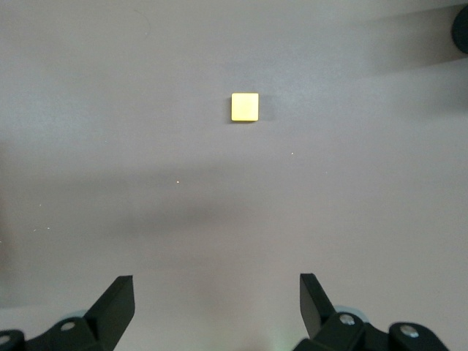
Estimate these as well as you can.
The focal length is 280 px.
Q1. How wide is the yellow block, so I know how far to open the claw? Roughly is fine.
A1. It measures about 49mm.

